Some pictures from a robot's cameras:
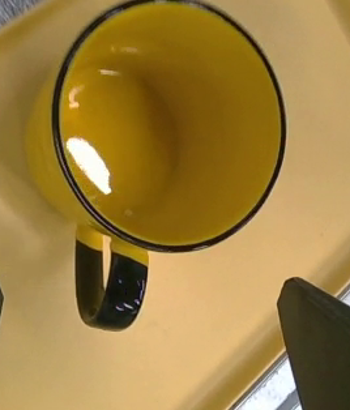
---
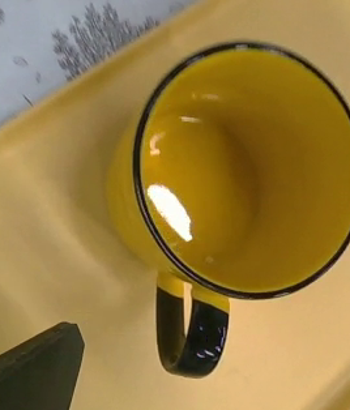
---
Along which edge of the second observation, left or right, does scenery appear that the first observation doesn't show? left
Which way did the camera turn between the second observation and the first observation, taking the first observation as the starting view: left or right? left
